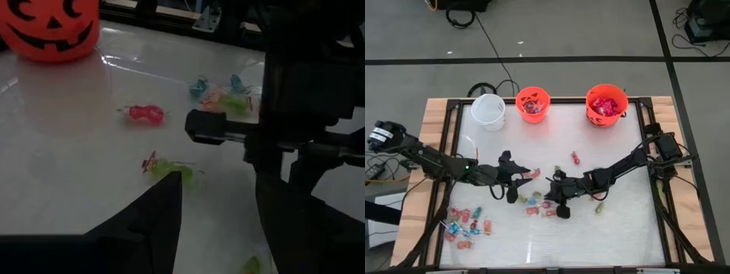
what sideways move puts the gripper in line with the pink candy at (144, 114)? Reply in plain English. The side offset from the fingertips to the pink candy at (144, 114) works out to 8.1 cm to the left.
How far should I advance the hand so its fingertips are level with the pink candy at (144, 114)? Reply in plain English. The forward distance from the fingertips along the approach axis to the pink candy at (144, 114) is 23.0 cm.
